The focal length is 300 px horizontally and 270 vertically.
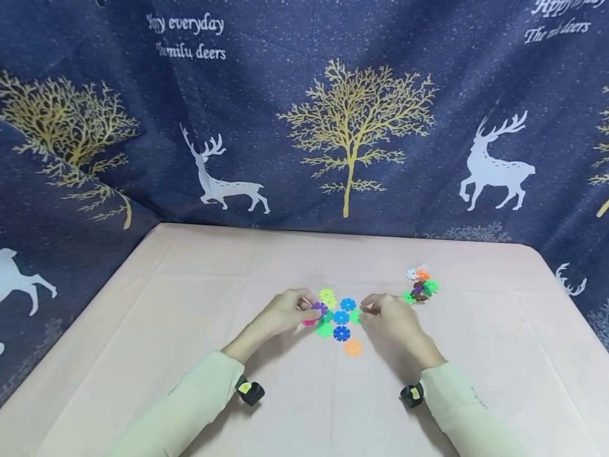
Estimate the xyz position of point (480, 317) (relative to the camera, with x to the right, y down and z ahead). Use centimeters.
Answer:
(34.9, 19.8, 55.8)

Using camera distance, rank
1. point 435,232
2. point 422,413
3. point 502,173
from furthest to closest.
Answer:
point 435,232 → point 502,173 → point 422,413

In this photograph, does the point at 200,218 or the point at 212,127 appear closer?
the point at 212,127

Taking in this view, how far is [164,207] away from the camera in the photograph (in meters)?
0.776

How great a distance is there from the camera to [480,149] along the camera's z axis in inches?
23.35

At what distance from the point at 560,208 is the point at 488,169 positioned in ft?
0.743

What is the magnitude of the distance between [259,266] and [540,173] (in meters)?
0.665

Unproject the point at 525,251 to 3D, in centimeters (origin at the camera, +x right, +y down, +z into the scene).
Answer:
(56.6, 6.7, 71.1)

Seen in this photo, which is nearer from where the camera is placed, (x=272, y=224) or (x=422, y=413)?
(x=422, y=413)

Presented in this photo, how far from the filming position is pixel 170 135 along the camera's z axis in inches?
26.08

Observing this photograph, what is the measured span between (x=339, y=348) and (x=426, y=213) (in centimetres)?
41.0

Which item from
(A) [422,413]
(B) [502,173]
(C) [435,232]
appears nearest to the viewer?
(A) [422,413]

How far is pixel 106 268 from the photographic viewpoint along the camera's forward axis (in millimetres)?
672

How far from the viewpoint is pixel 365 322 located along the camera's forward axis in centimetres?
55.2

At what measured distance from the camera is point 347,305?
608 millimetres

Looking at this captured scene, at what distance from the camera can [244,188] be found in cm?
69.4

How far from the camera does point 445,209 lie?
70.1 centimetres

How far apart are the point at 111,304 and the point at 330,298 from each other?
17.06 inches

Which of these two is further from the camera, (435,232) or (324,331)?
(435,232)

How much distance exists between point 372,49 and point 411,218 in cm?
41.4

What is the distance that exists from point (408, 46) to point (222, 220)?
0.588 metres

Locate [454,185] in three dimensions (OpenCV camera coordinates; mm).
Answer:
(348, -111, 659)

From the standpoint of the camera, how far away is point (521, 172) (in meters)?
0.604
